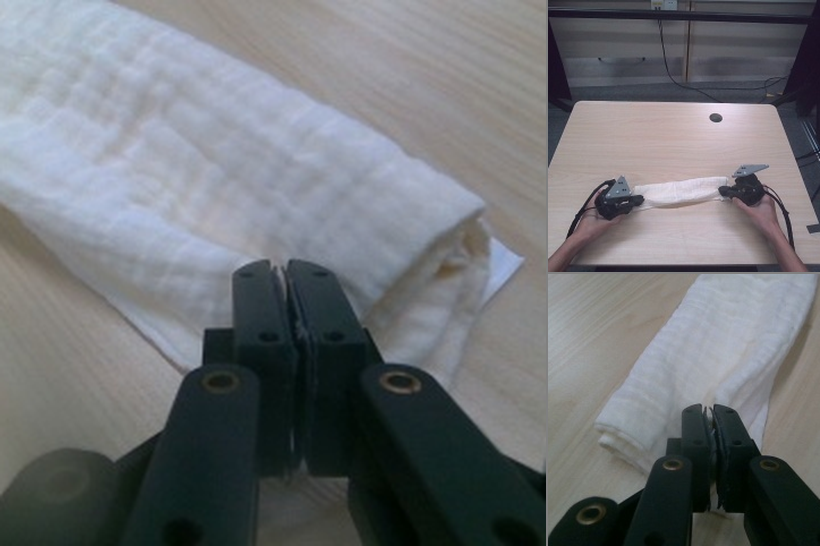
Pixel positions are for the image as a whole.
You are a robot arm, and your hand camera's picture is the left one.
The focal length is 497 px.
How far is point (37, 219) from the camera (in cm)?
13.3
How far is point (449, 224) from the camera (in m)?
0.094
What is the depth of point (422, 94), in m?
0.147
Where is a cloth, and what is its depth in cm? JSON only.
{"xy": [130, 146], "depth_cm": 13.8}
